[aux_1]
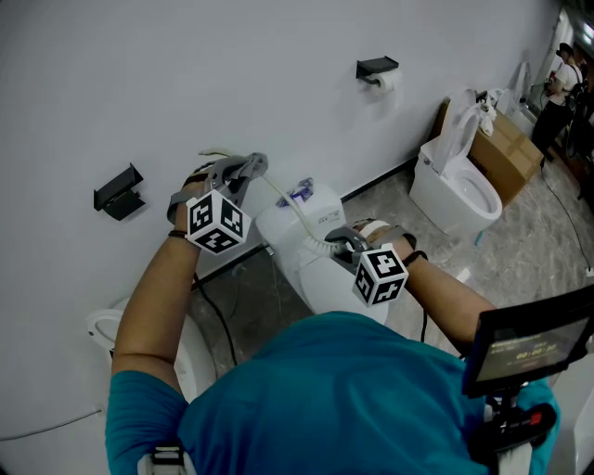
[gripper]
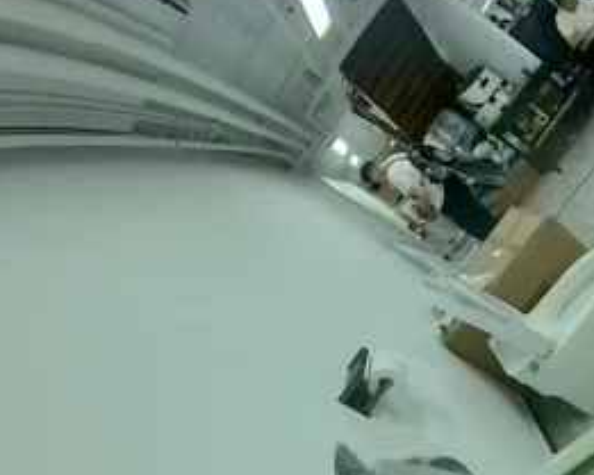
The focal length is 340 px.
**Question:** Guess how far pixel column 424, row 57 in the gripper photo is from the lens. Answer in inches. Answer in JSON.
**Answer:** {"result_in": 185.9}

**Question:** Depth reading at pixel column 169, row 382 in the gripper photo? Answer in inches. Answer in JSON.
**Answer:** {"result_in": 25.0}

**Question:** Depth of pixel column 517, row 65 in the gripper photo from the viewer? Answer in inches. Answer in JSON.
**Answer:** {"result_in": 144.1}

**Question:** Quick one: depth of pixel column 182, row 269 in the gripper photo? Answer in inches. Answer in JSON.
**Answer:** {"result_in": 42.7}

